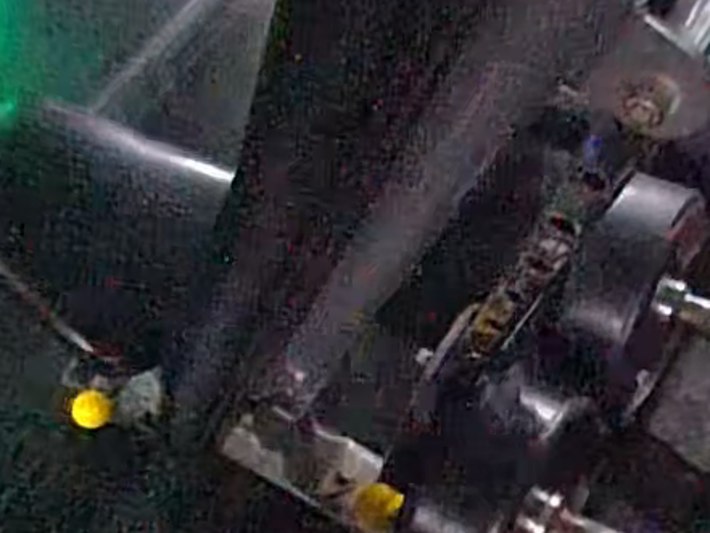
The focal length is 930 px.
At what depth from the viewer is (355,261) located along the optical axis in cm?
77.3

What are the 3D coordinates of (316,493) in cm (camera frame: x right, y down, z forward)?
(-5.1, 30.2, 122.2)

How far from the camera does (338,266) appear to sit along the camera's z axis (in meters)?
0.781

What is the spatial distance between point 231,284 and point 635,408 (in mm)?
371

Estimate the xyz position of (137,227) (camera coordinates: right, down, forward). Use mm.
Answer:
(-187, -33, 819)

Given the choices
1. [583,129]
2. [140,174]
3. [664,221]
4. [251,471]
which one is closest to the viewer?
[583,129]

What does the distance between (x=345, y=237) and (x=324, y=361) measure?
0.451 ft

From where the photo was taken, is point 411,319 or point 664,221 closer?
point 664,221

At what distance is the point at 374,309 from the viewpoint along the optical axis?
2.638ft

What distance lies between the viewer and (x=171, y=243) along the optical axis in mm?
819

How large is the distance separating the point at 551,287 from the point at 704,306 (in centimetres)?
13.3

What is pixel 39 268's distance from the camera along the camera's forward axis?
0.855 m

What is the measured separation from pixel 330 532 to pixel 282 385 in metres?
0.411

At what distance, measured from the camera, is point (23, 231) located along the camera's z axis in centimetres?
84.6

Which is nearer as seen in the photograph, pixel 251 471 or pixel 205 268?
pixel 205 268

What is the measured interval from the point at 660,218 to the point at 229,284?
0.367 m

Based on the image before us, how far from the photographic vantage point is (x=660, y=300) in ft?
2.442

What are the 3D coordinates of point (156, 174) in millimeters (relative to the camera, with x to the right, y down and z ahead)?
(-167, -77, 801)

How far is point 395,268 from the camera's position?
76.8 cm

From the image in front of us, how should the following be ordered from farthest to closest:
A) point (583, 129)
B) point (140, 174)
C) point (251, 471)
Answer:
1. point (251, 471)
2. point (140, 174)
3. point (583, 129)

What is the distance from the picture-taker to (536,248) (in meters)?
0.698

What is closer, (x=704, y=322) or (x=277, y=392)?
(x=704, y=322)

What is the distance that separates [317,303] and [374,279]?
6.0 centimetres
